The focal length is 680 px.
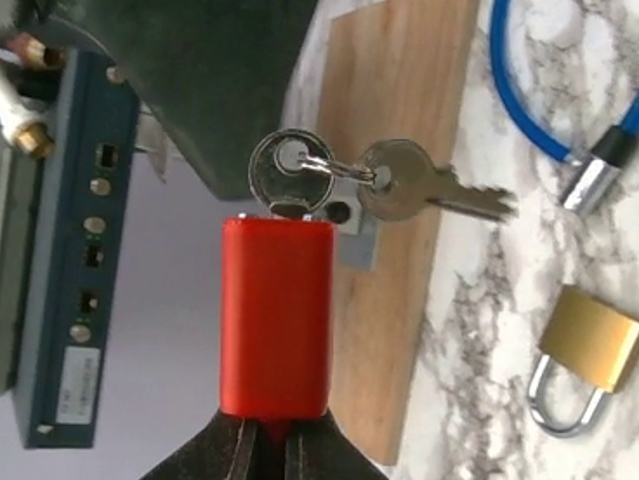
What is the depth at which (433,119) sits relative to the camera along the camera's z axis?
62.5 cm

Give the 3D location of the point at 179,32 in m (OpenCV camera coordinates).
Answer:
(-0.034, -0.050, 0.170)

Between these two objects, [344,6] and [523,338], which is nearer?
[523,338]

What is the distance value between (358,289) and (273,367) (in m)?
0.579

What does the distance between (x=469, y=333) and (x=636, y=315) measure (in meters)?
0.148

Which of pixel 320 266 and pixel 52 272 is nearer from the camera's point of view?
pixel 320 266

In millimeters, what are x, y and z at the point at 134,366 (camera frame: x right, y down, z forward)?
(-201, 137, 724)

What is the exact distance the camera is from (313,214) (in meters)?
0.117

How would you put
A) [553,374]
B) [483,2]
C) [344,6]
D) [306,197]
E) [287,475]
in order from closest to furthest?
[287,475] < [306,197] < [553,374] < [483,2] < [344,6]

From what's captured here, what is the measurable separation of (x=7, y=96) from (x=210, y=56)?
0.343m

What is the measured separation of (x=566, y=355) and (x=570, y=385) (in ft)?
0.089

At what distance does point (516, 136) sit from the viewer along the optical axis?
0.552 m

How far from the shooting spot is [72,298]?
421 millimetres

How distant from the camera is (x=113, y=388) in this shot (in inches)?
27.90

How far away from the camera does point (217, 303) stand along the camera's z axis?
78.4 cm

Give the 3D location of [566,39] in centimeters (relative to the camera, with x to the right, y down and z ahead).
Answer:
(18.5, -14.9, 52.7)

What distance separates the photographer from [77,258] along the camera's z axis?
421 millimetres

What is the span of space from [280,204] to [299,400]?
0.034 metres

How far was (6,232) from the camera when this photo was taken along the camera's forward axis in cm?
48.2

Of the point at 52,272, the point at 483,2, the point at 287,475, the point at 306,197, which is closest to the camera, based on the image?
the point at 287,475

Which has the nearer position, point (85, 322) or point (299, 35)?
point (299, 35)

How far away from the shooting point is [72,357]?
0.423m

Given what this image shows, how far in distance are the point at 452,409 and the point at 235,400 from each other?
48.9cm
